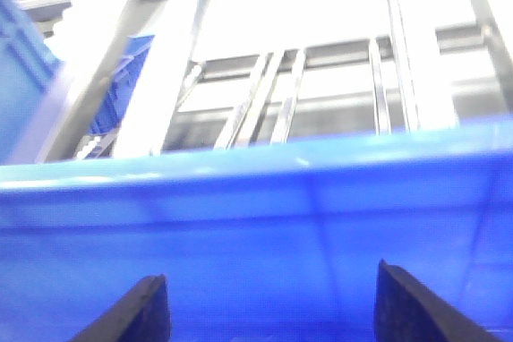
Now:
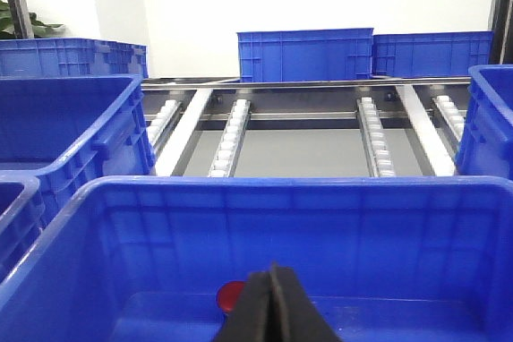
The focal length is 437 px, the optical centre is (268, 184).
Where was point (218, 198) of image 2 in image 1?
[6, 210]
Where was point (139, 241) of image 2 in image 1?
out of view
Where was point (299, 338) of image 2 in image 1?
on the gripper
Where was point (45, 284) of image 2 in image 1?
out of view
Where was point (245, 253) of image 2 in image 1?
[123, 282]
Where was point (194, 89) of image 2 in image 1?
out of view
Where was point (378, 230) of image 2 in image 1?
[370, 244]
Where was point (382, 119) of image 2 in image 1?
out of view
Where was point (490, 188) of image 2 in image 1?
out of view
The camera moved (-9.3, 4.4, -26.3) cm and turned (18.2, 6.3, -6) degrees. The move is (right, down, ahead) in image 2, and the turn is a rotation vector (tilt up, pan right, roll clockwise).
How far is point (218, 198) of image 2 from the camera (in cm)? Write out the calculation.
In image 1: (6, 210)
Lens distortion: small
Corrected for the turn = (6, 210) rotated by (-18.2, -6.3, 6) degrees = (-94, 329)
Parallax in x = -94 - 218 = -312 px
Pixels from centre = -94 - 268 = -362 px
Depth = (focal length · move right - pixels from centre · move ahead) / parallax = (437 · (-9.3) - (-362) · (-26.3)) / (-312) = (-4064.1 - 9520.6) / (-312) = -13584.7 / (-312) = 43.5 cm
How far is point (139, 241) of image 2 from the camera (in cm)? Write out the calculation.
In image 1: out of view, so can't triangulate
Depth ≈ 47.7 cm
